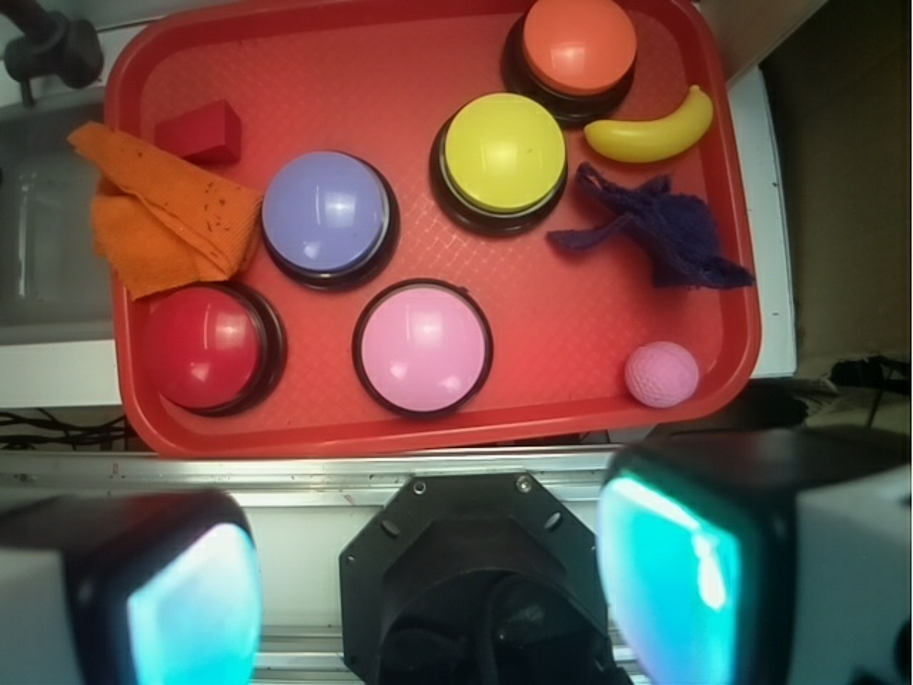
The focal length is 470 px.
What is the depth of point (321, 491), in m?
0.296
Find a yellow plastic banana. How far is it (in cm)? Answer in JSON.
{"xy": [655, 132], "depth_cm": 28.8}
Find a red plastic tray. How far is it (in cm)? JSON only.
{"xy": [430, 64], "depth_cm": 31.3}
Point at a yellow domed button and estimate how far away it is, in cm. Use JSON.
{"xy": [500, 159], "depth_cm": 27.4}
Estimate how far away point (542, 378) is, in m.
0.307
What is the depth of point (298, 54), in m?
0.311
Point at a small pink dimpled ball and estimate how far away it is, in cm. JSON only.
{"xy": [664, 374], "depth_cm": 28.2}
